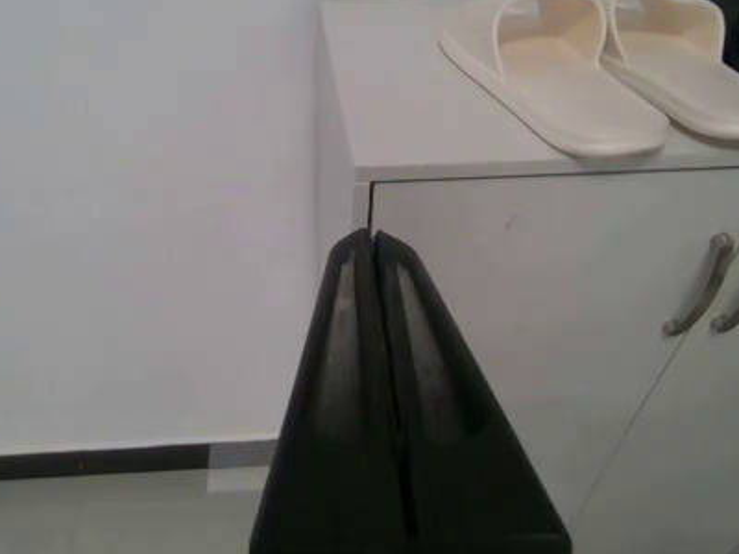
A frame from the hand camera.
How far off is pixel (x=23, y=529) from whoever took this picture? Its depth is about 95.8 centimetres.
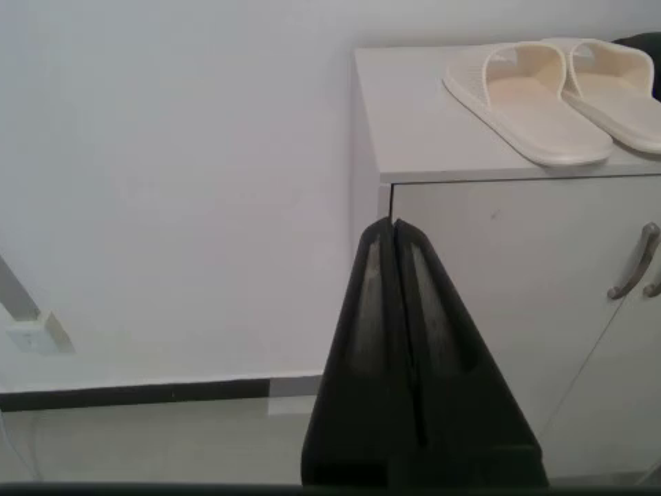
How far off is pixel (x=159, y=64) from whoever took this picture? Its depth is about 59.7 centimetres.
